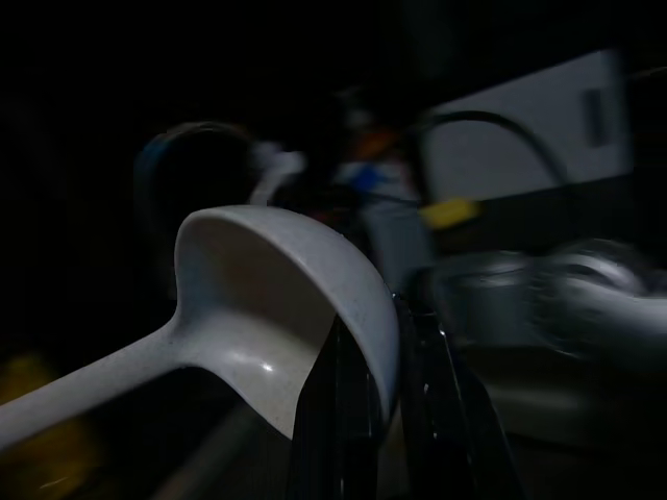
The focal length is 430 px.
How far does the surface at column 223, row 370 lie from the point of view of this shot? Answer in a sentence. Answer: The surface at column 223, row 370 appears at a camera distance of 135mm.
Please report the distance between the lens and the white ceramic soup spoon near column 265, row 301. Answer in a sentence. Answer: From the lens, the white ceramic soup spoon near column 265, row 301 is about 128mm away.
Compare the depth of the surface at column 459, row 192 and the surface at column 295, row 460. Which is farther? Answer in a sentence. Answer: Between the surface at column 459, row 192 and the surface at column 295, row 460, the greater distance from the camera belongs to the surface at column 459, row 192.
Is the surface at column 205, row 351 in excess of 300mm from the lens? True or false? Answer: False.
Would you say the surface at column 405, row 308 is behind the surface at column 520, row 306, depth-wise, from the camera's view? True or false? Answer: False.
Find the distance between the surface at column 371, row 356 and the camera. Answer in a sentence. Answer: The estimated depth of the surface at column 371, row 356 from the camera is 76mm.
